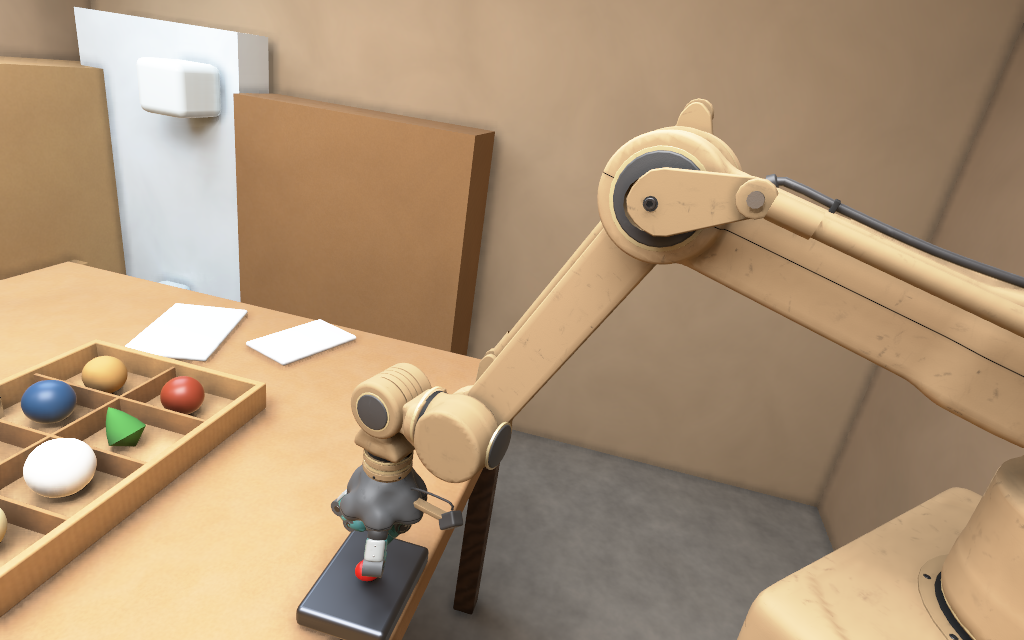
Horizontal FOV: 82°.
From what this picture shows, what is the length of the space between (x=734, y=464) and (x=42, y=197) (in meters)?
2.831

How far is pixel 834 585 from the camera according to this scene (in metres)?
0.467

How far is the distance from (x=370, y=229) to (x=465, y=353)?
2.205ft

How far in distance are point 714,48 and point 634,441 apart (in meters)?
1.534

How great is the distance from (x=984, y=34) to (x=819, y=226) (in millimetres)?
2043

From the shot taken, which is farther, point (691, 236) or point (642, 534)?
point (642, 534)

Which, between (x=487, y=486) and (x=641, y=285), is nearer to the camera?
(x=487, y=486)

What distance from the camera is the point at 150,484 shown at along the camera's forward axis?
2.928ft

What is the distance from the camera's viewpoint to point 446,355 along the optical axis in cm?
149.2

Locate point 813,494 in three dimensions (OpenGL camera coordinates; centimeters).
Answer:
(123.5, -71.5, -242.0)

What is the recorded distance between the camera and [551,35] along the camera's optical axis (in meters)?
2.051

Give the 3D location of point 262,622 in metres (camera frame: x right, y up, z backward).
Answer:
(-0.313, -0.379, -0.741)

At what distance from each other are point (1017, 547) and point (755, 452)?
2.155 m

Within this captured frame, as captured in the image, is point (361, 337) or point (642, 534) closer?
point (361, 337)

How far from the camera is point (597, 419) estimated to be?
2.528 m

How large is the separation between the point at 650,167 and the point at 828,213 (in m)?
0.125

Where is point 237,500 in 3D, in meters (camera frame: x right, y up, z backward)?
(-0.431, -0.283, -0.927)

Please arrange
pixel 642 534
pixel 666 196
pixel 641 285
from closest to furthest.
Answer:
1. pixel 666 196
2. pixel 642 534
3. pixel 641 285

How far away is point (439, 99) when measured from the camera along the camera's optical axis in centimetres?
221.4

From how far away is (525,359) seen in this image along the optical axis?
60.0 cm

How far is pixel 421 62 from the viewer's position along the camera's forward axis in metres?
2.183

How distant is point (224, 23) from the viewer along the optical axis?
2.302 meters

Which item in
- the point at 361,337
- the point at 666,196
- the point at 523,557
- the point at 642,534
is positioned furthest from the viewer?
the point at 642,534
